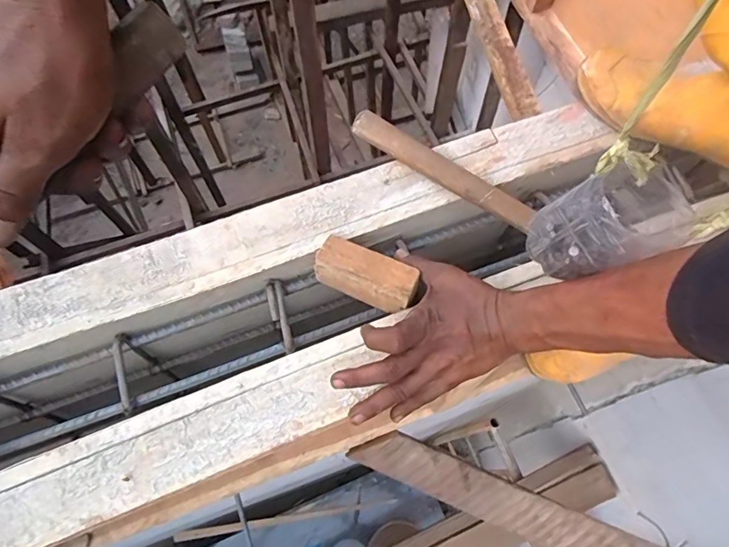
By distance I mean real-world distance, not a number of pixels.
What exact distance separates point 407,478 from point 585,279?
1.586 feet

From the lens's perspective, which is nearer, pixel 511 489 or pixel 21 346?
pixel 21 346

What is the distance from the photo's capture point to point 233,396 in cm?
44.7

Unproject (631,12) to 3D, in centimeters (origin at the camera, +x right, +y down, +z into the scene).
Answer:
(51.1, -49.9, 92.4)

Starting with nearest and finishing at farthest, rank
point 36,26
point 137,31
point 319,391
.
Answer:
point 36,26 → point 137,31 → point 319,391

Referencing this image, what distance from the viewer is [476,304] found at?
1.414 ft

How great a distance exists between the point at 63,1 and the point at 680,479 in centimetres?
179.7

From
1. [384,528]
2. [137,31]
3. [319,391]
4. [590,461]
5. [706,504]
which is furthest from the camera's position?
[384,528]

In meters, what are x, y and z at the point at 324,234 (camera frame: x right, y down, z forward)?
(-0.041, -0.041, 0.505)

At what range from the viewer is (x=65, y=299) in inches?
18.72

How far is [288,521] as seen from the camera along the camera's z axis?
2638 millimetres

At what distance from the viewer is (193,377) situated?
0.480 meters

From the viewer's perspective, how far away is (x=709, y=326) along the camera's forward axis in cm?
26.4

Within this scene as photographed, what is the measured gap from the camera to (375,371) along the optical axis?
1.344 feet

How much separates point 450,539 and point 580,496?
0.478 m

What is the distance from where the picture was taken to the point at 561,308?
371mm

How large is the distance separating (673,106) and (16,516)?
0.726m

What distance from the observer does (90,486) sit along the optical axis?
0.419 meters

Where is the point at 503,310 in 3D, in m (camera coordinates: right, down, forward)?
(0.121, 0.033, 0.422)

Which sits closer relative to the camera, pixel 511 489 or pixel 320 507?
pixel 511 489

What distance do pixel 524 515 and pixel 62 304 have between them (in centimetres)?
66.3

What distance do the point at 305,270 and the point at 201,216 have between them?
5.963 ft

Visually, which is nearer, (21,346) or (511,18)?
(21,346)
